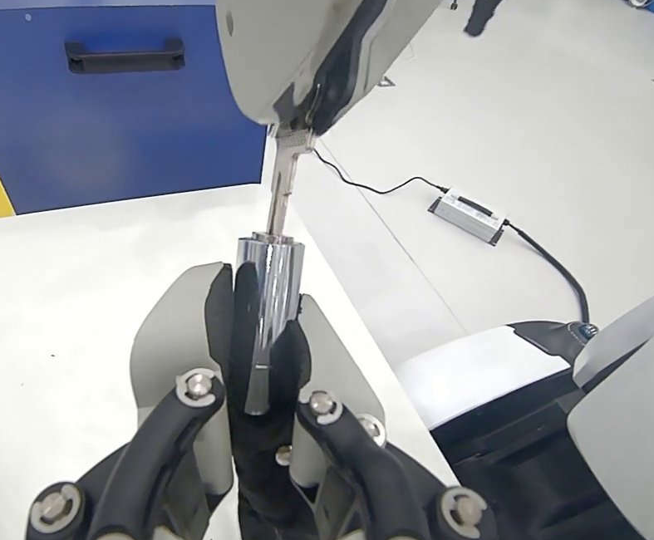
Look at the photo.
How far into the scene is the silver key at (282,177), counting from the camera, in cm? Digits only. 12.4
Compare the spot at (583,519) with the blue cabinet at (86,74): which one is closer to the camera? blue cabinet at (86,74)
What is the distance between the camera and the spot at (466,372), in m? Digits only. 0.800
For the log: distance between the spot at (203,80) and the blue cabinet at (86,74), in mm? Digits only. 152
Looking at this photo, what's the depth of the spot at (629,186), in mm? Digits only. 2300
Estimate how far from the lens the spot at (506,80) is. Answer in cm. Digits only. 289.6
